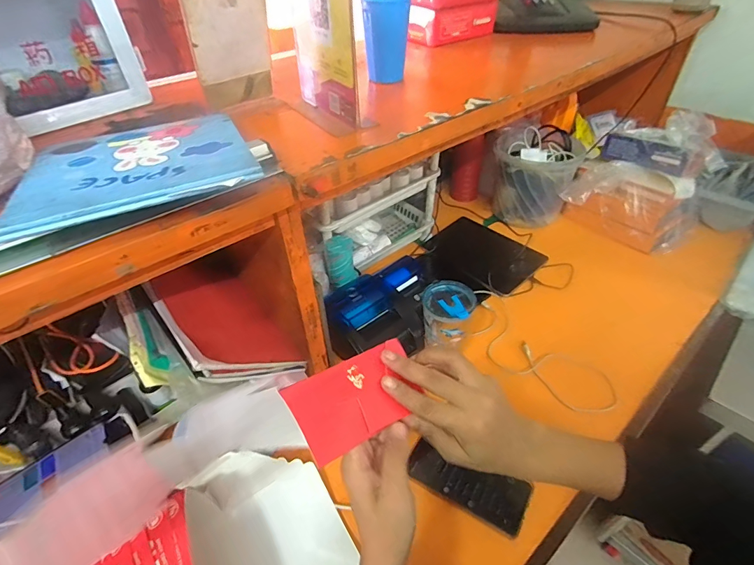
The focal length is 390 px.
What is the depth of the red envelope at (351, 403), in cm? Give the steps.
Endpoints: (290, 412), (406, 353)
Real size: about 9.5 cm
Size in pixels = sqrt((406 - 290)^2 + (412 - 353)^2) = 130 px
Depth = focal length * real size / size in pixels = 390 * 9.5 / 130 = 28.5 cm
